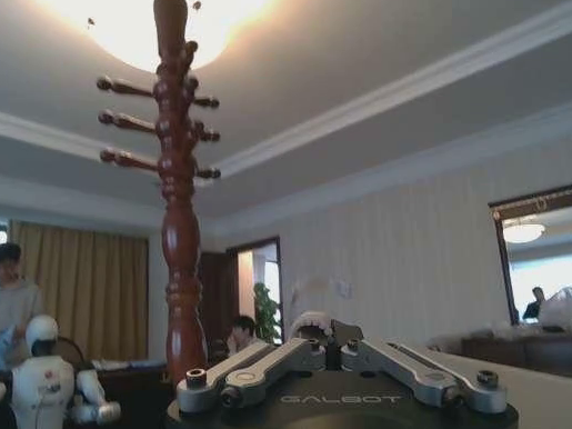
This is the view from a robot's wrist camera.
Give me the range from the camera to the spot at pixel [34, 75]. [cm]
Roughly 261.9 centimeters.
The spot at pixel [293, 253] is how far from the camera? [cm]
Roughly 464.7 centimeters.
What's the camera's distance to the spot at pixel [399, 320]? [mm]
Roughly 3690 millimeters.
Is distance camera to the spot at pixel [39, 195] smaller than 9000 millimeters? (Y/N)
Y.
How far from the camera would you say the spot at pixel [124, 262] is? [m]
Roughly 4.948 meters.
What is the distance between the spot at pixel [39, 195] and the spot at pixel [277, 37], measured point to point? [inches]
Roughly 106.7 inches.
